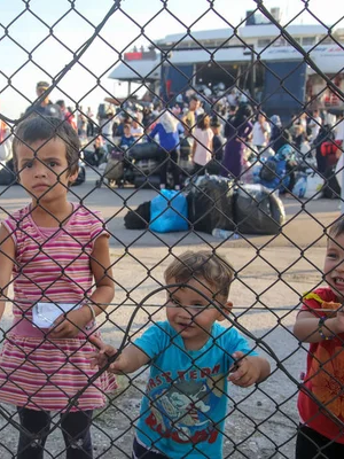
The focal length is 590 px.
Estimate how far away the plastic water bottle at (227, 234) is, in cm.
757.0
